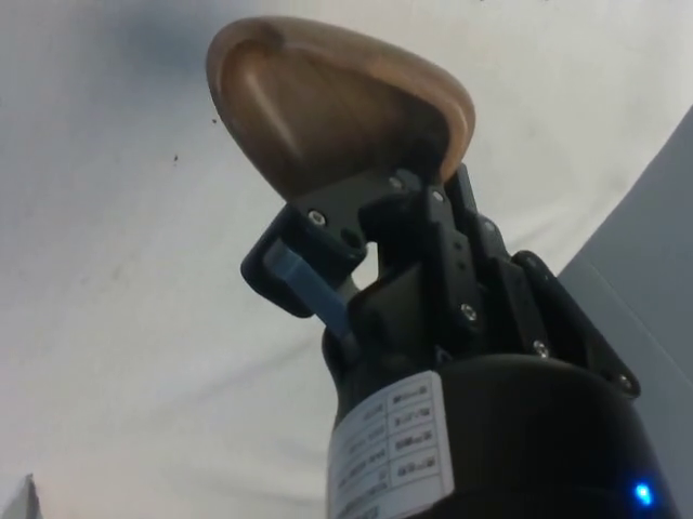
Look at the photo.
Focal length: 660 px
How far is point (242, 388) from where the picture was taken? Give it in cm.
53.5 cm or so.

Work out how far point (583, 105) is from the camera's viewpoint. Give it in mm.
The camera is 445 mm from point (583, 105).

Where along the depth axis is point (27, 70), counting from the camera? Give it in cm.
Maybe 28.1 cm.

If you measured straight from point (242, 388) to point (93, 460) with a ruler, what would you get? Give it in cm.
My estimate is 12.7 cm.

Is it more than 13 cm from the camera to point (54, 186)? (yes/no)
yes

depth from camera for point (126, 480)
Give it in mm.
The depth is 567 mm.

